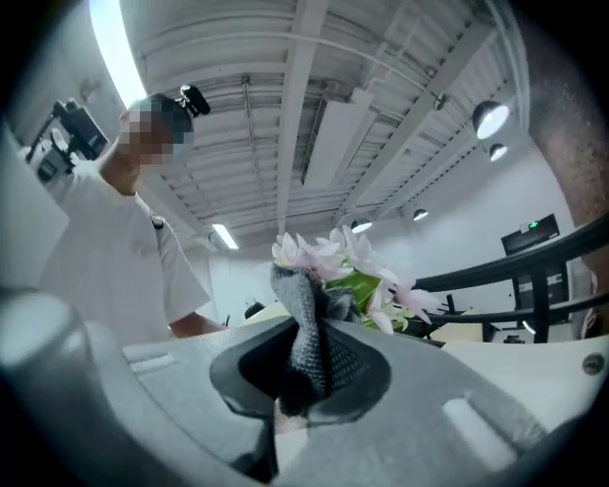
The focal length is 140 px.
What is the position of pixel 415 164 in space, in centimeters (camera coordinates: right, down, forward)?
(272.3, -200.6, 280.5)

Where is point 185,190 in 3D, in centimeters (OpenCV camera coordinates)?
(-197.9, -87.2, 184.9)

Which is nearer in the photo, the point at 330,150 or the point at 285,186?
the point at 330,150

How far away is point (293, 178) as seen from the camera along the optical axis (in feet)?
8.114

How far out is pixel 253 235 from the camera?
408.3 centimetres

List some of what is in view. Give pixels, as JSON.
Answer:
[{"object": "flowers", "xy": [343, 257]}, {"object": "cloth", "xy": [308, 347]}, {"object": "white shirt", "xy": [105, 247]}]

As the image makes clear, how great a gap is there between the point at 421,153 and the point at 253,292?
18.040 feet

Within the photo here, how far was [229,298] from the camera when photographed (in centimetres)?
359.4

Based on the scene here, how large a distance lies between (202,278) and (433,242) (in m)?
7.852

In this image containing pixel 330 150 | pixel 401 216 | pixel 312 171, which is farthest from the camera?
pixel 401 216

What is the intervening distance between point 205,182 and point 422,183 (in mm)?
5082

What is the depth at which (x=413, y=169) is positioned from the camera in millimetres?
3046

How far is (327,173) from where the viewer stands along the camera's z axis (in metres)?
2.134

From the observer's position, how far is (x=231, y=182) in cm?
210.5

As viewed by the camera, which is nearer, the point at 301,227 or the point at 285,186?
the point at 285,186

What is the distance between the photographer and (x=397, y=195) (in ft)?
13.313

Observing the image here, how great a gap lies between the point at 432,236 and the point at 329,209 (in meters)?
4.112

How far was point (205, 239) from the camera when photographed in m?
2.841
